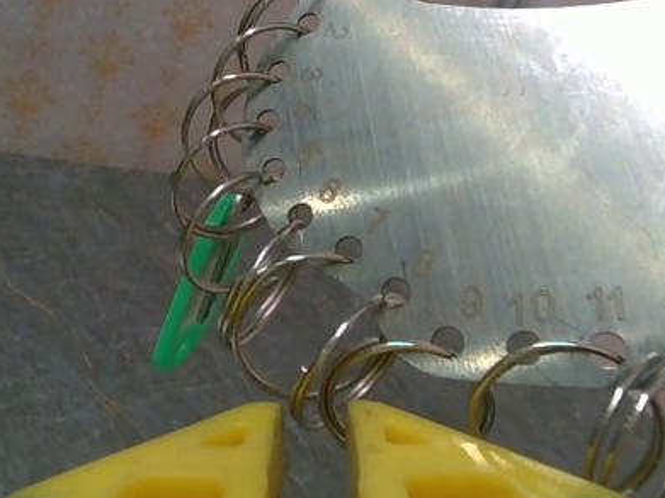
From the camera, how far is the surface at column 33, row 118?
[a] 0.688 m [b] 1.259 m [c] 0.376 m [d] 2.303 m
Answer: a
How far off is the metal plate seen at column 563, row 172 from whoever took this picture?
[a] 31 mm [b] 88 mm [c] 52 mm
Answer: b
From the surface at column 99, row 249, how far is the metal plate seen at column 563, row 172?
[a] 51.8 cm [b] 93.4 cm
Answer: a
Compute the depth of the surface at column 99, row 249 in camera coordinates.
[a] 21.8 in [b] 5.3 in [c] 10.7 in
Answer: a
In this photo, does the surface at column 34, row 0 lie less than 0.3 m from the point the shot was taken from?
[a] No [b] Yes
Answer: a
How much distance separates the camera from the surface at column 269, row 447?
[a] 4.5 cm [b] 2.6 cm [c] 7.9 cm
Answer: c
